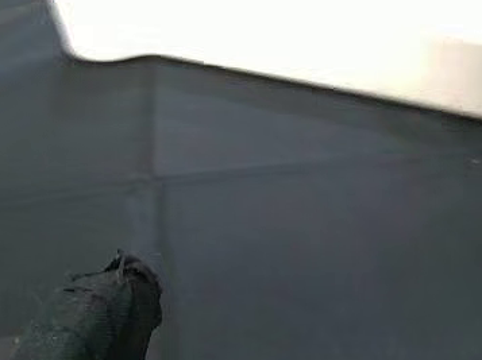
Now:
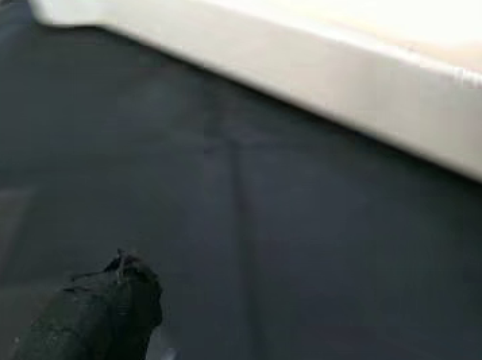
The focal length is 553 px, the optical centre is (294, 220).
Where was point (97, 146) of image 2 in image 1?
[37, 179]
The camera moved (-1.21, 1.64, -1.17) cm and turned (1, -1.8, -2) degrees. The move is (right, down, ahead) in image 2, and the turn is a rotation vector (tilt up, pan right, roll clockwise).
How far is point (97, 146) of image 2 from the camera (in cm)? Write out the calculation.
In image 1: (37, 179)
Lens distortion: small
Corrected for the turn = (37, 179) rotated by (-1, 1.8, 2) degrees = (60, 181)
Disparity in x = 60 − 97 = -37 px
Pixels from centre = 60 − 294 = -234 px
Depth = (focal length × move right − pixels from centre × move ahead) ÷ disparity = (553 × (-1.21) − (-234) × (-1.17)) ÷ (-37) = (-669.13 − 273.78) ÷ (-37) = -942.91 ÷ (-37) = 25.5 cm
